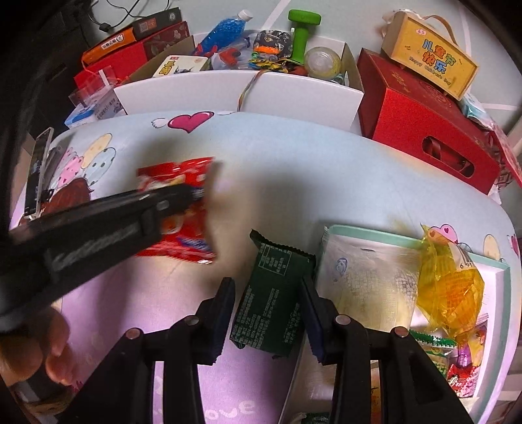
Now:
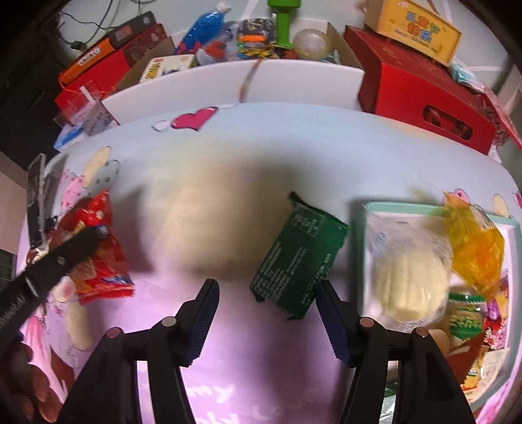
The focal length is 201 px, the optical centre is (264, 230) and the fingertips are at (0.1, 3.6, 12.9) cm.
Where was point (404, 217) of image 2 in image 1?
[372, 245]
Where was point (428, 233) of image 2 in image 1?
[394, 266]
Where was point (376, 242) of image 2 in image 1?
[332, 268]
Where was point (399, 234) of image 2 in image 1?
[361, 262]
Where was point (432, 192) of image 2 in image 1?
[416, 224]
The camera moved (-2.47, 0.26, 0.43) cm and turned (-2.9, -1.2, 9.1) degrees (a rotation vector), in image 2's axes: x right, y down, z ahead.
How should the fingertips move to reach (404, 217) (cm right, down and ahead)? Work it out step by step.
Same point in image 1: (372, 245)
Lens distortion: too large to triangulate
Depth by eye ≈ 13.1 cm
Right of the camera ≈ 11.1 cm
Down from the camera ≈ -1.0 cm
From the fingertips = (right, down, depth) - fingertips = (11.1, -1.0, 13.1) - (0.1, 3.6, 12.9) = (11.0, -4.6, 0.2) cm
Between the fingers? no
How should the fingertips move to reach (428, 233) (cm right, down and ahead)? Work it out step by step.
Same point in image 1: (394, 266)
Lens distortion: too large to triangulate
Depth by eye ≈ 11.5 cm
Right of the camera ≈ 12.4 cm
Down from the camera ≈ 0.3 cm
From the fingertips = (right, down, depth) - fingertips = (12.4, 0.3, 11.5) - (0.1, 3.6, 12.9) = (12.3, -3.3, -1.4) cm
Between the fingers? no
